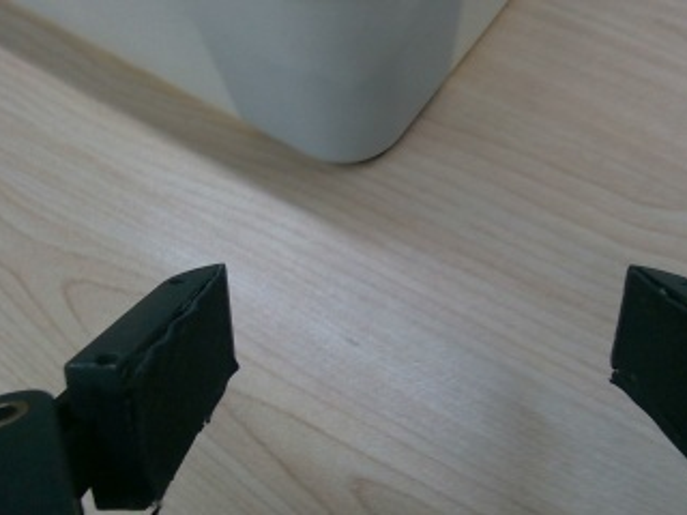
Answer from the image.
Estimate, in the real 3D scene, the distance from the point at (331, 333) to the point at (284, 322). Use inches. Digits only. 0.6
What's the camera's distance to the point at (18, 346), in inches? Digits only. 6.2
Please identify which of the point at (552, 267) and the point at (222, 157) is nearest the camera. point at (552, 267)
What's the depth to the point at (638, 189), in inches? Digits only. 6.2
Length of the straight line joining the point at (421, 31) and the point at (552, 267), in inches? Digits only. 3.4
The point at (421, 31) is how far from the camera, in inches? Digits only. 5.7
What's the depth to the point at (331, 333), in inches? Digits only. 5.8
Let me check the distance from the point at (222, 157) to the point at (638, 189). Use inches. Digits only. 6.1
